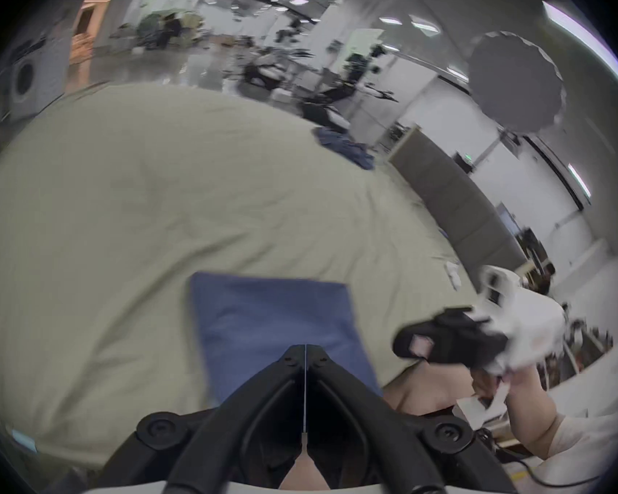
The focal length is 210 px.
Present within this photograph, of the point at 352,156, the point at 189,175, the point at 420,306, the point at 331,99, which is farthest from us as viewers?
the point at 331,99

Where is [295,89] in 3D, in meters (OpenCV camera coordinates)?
(-0.252, -3.151, 3.343)

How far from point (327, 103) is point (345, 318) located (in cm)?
291.4

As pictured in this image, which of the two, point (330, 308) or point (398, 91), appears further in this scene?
point (398, 91)

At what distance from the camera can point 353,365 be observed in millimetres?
260

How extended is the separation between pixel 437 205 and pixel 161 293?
4.607 ft

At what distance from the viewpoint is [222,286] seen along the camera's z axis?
0.797 ft

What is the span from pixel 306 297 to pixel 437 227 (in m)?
1.061

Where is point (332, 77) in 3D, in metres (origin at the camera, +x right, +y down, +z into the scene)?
(0.419, -3.034, 2.864)

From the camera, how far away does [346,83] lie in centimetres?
218.3

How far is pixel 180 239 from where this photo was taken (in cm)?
25.9

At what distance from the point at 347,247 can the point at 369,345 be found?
212 mm

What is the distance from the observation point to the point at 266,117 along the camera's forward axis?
0.762 metres

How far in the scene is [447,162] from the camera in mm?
1063

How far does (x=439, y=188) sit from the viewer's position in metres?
1.126

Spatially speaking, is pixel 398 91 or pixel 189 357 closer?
pixel 189 357

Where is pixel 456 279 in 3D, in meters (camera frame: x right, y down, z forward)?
(0.624, 0.128, 0.721)

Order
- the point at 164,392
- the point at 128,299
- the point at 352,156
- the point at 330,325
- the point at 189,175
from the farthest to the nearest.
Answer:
the point at 352,156
the point at 189,175
the point at 330,325
the point at 128,299
the point at 164,392

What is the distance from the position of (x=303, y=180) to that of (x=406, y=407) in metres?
0.565

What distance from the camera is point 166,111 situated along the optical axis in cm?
46.2

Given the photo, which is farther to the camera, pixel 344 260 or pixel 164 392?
pixel 344 260

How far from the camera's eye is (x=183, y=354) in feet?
0.577

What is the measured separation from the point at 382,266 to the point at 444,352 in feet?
1.085
